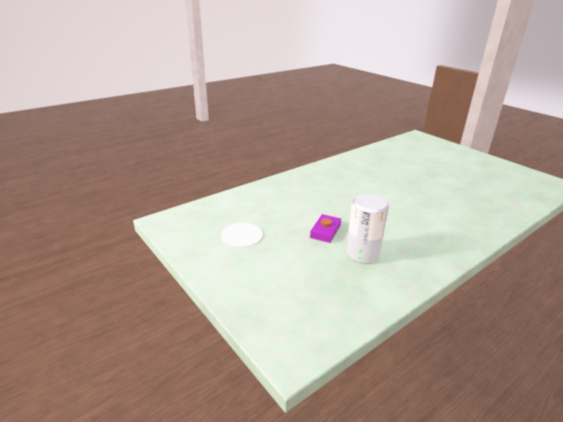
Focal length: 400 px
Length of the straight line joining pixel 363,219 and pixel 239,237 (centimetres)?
27 centimetres
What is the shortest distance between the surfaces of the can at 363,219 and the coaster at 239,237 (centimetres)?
18 centimetres
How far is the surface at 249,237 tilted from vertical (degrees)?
90 degrees
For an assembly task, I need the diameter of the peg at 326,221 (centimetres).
2 centimetres
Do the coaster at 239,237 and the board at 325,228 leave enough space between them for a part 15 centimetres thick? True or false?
False
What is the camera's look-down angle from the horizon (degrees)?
31 degrees
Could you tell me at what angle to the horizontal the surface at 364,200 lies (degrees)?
0 degrees
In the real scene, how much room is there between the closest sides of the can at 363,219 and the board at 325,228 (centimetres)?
4 centimetres
